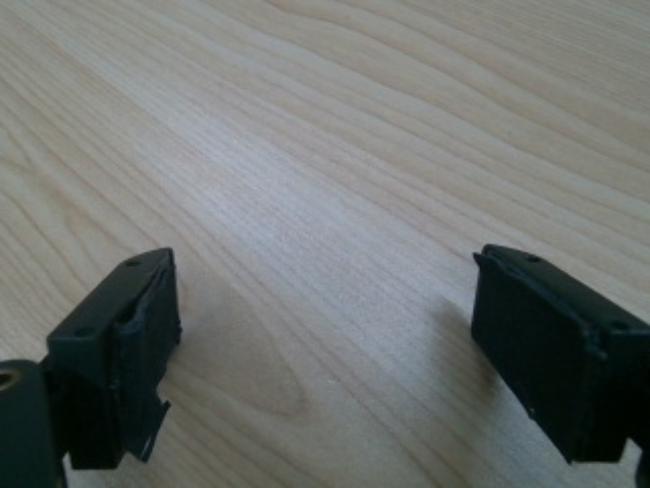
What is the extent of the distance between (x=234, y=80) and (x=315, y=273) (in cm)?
7.7

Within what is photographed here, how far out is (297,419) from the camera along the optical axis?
0.097 m

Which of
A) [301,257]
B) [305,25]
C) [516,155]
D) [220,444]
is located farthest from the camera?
[305,25]

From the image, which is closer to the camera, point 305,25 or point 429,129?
point 429,129

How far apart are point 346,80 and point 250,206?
6.0 centimetres

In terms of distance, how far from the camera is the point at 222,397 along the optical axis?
0.098 metres

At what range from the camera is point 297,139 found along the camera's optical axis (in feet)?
0.449

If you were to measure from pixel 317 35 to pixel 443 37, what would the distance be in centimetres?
4.6

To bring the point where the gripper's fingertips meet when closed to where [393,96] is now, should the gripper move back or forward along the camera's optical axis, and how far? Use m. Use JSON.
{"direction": "forward", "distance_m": 0.036}

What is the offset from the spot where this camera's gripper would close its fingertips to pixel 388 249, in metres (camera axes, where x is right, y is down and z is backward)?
(0.017, -0.005, -0.007)

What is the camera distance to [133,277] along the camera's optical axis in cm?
7.5

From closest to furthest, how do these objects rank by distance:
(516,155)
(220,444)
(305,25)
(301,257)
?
(220,444)
(301,257)
(516,155)
(305,25)

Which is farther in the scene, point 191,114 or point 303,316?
point 191,114

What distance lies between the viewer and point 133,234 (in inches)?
4.57

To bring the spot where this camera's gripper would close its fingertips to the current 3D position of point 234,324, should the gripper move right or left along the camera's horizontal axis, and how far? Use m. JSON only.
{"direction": "left", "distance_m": 0.022}

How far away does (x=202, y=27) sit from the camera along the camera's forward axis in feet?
0.530

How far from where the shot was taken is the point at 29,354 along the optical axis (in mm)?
99

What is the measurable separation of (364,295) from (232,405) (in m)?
0.041

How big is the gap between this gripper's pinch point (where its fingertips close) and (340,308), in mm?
10

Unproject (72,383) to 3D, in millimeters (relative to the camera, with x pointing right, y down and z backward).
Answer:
(-35, 19, -58)

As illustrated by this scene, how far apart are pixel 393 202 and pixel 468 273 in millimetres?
28

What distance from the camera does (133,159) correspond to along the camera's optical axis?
0.423ft

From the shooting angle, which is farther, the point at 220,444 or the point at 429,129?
the point at 429,129

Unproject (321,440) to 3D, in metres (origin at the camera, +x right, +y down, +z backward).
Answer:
(-0.001, 0.042, -0.095)

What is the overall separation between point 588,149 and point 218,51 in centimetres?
12.6

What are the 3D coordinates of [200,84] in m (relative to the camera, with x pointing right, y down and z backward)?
(-0.042, -0.054, -0.147)

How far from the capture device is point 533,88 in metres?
0.154
